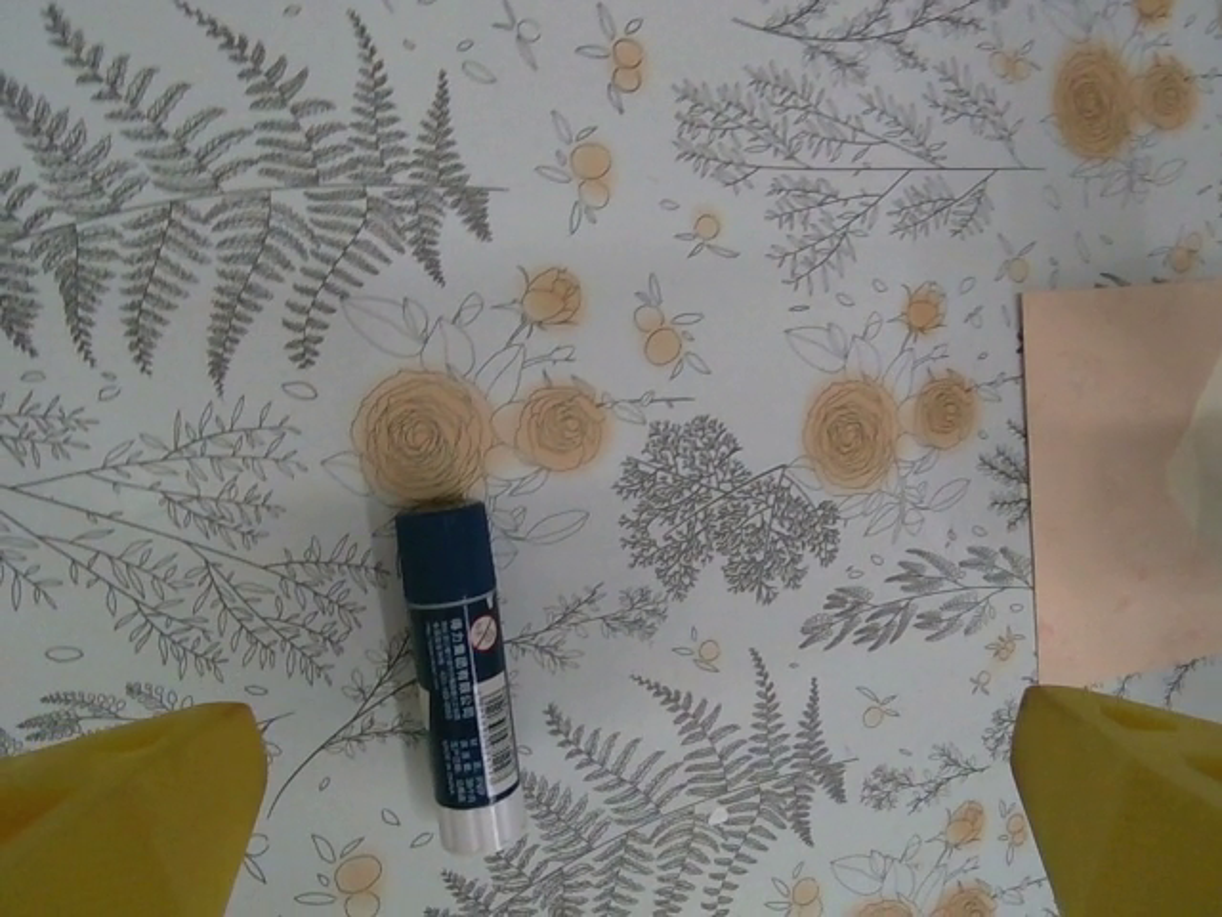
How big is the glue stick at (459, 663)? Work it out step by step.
Actual span ≈ 9.7 cm
Edge pixels: (439, 508), (485, 853)
Apparent span = √((485 - 439)² + (853 - 508)²) = 348 px
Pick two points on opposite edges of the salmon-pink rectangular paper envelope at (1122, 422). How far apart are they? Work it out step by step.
Actual span ≈ 16.0 cm
Edge pixels: (1122, 287), (1122, 673)
Apparent span = 673 - 287 = 386 px
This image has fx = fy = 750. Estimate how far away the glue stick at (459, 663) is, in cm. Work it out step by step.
Distance from the camera = focal length × actual span / apparent span = 750 × 9.7 / 348 = 20.9 cm
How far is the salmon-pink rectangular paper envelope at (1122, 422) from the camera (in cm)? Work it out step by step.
Distance from the camera = focal length × actual span / apparent span = 750 × 16.0 / 386 = 31.1 cm
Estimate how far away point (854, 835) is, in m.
0.272
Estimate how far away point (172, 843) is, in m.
0.078
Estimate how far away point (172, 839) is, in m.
0.078
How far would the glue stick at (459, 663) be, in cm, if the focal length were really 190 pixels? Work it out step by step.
Distance from the camera = focal length × actual span / apparent span = 190 × 9.7 / 348 = 5.3 cm
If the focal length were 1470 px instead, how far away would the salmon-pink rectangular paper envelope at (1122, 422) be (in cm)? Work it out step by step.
Distance from the camera = focal length × actual span / apparent span = 1470 × 16.0 / 386 = 60.9 cm
